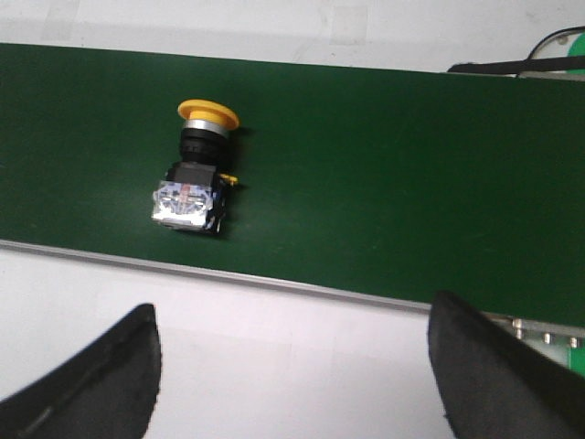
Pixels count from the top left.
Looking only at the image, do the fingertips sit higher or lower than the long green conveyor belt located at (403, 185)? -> Lower.
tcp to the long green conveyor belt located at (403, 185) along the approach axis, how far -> 16.0 cm.
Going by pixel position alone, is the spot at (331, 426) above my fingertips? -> No.
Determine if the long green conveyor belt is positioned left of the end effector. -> No.
